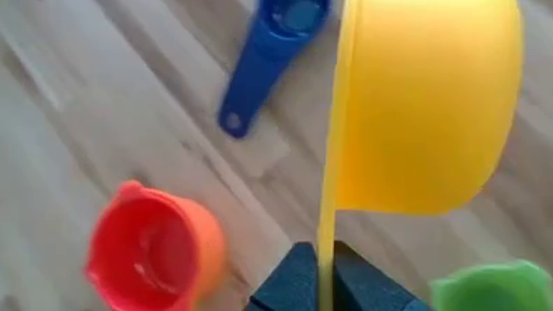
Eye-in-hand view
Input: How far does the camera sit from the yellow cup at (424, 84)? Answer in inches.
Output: About 4 inches
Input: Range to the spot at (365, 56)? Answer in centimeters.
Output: About 10 centimeters
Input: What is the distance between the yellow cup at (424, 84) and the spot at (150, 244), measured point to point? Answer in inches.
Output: About 11 inches
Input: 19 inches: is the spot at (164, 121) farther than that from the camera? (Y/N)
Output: N
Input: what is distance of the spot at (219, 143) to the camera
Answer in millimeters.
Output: About 347 millimeters
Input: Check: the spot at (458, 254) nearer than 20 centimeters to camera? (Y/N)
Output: N
